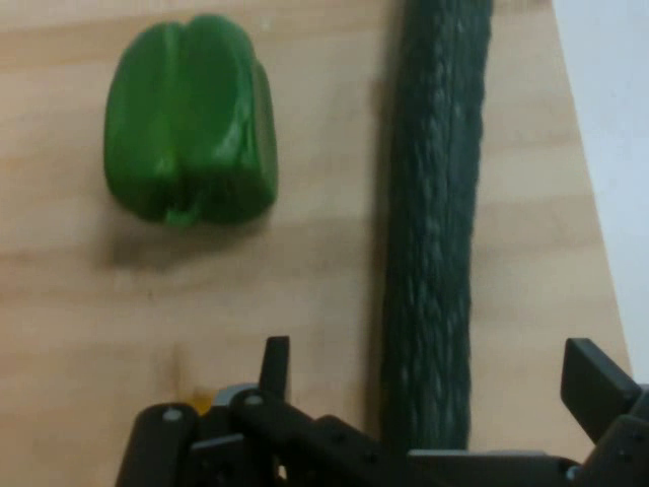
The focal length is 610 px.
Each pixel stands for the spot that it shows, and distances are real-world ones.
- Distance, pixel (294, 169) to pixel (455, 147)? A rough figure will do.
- About 0.08 m.
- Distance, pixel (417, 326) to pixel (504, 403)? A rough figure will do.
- About 0.06 m.
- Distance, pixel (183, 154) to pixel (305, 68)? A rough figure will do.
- About 0.10 m.
